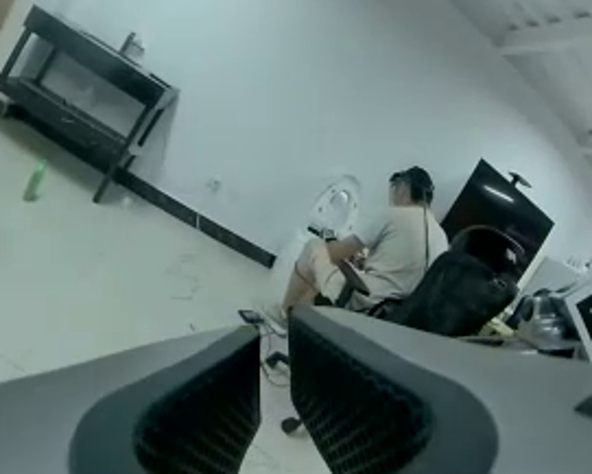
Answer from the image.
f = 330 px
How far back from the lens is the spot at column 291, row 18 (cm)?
195.8
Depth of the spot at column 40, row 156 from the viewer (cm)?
174.4
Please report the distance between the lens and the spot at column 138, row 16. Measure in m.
1.758
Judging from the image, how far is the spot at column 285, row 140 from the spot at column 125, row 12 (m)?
1.490
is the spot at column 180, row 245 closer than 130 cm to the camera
No.
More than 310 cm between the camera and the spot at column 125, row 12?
No.
